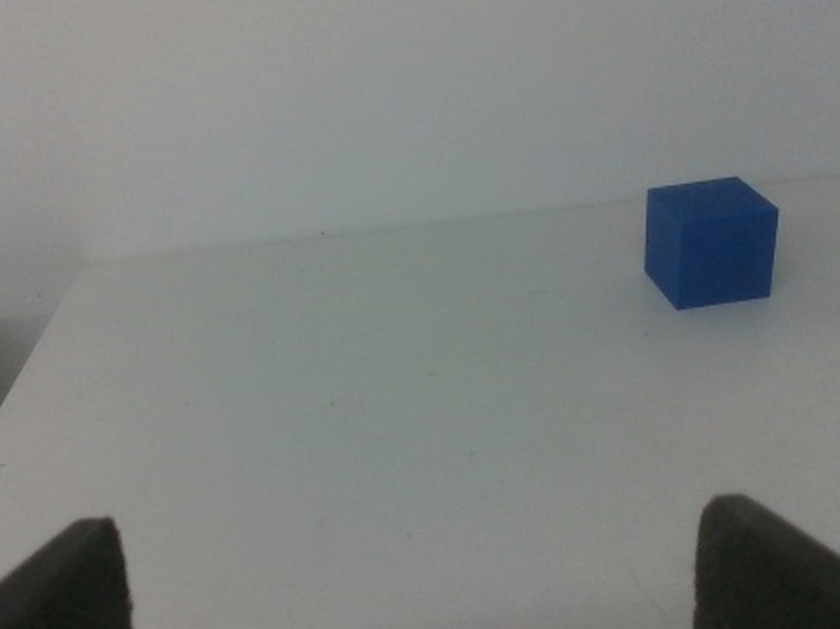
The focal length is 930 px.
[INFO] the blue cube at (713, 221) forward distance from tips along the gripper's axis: 36.7 cm
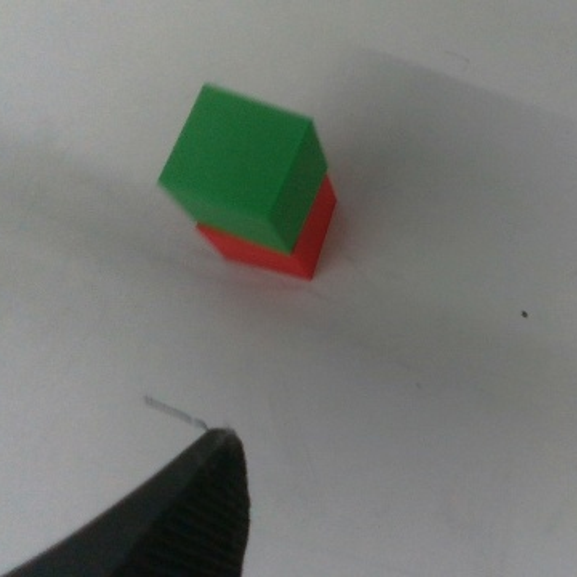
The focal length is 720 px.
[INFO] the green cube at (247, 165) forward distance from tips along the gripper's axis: 19.8 cm
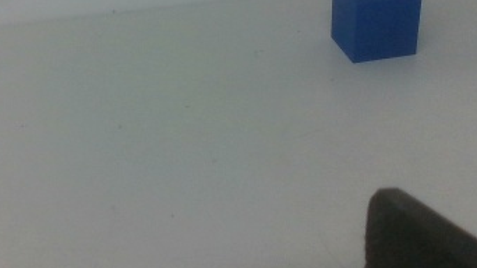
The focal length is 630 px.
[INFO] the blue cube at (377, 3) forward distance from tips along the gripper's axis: 36.7 cm
